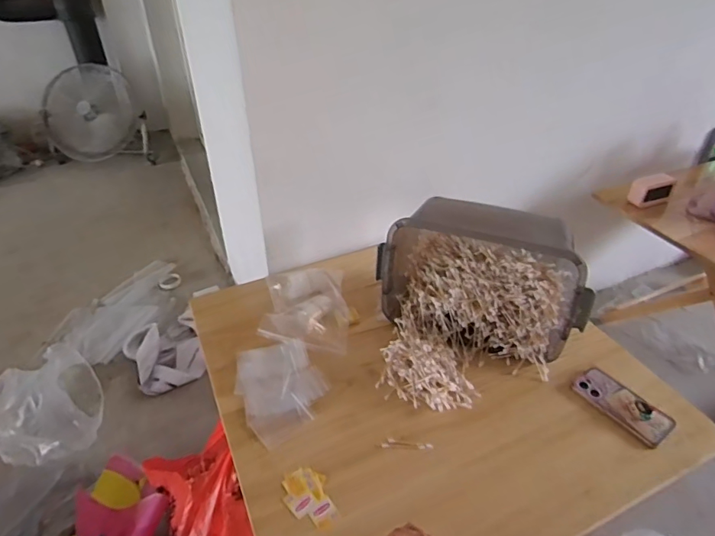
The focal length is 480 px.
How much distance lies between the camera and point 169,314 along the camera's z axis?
5.998 ft

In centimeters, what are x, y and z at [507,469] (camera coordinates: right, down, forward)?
(24.8, 33.3, 79.5)

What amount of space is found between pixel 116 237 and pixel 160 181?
0.394 m

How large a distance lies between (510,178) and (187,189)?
66.64 inches

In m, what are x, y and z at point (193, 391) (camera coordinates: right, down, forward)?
(-0.558, 0.420, 1.640)

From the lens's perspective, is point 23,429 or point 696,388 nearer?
point 23,429

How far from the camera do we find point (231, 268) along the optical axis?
2005 millimetres

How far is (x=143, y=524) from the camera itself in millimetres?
1025

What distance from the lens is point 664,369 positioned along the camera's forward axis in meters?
1.781

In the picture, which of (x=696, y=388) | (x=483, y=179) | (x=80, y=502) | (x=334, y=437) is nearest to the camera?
(x=334, y=437)

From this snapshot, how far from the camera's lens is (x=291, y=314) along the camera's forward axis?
3.375 ft

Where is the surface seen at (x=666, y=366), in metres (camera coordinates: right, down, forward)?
(1.146, 0.367, 1.785)

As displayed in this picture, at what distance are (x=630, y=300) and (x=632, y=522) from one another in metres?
1.094

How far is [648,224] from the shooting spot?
150.0cm

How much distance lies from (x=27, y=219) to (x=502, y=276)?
2.406 metres

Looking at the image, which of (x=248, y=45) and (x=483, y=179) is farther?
(x=483, y=179)

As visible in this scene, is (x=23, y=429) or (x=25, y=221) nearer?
(x=23, y=429)

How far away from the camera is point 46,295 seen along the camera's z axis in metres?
2.238

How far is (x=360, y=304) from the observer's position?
3.676 feet

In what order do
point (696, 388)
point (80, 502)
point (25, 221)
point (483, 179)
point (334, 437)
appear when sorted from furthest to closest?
1. point (25, 221)
2. point (483, 179)
3. point (696, 388)
4. point (80, 502)
5. point (334, 437)

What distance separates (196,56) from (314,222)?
781 millimetres

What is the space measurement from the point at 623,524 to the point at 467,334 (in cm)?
72.0

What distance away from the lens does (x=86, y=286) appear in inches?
91.05
